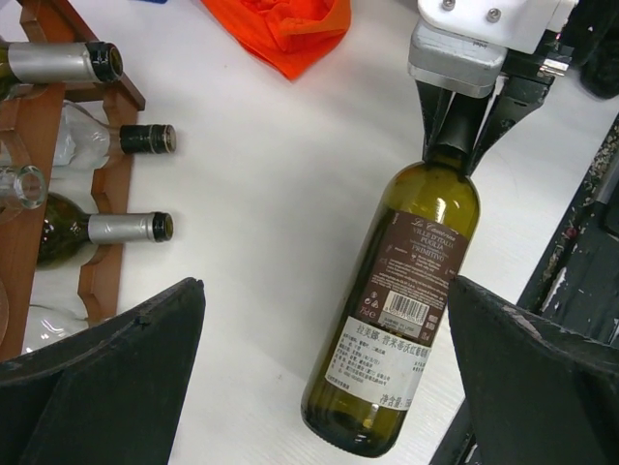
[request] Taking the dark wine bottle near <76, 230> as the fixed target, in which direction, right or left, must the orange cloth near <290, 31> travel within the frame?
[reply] Left
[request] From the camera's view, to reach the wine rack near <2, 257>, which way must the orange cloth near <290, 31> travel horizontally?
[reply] Left
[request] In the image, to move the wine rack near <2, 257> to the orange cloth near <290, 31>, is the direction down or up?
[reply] Up
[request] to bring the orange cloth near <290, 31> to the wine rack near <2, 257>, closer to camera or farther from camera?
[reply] Closer
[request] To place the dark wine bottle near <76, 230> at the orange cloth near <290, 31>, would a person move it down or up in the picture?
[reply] Up
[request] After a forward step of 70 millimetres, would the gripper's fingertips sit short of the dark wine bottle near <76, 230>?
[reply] Yes
